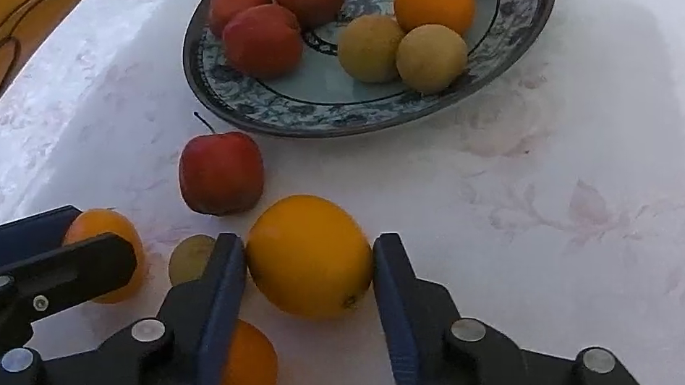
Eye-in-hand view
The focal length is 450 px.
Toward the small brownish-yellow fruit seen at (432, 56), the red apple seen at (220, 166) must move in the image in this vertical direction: up.
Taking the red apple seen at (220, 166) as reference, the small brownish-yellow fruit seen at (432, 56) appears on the right side in the photo.
